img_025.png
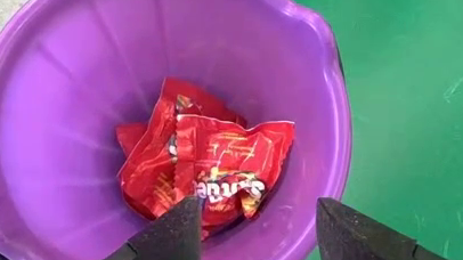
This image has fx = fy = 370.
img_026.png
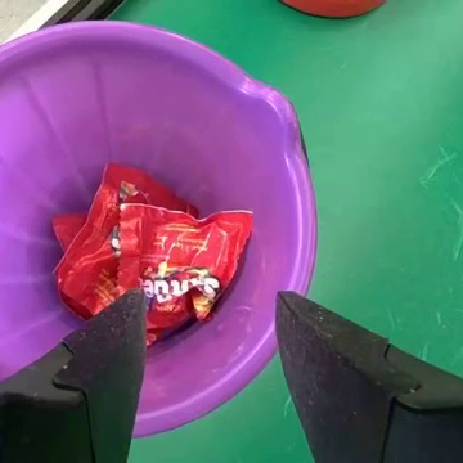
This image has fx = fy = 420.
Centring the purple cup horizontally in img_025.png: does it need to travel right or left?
right
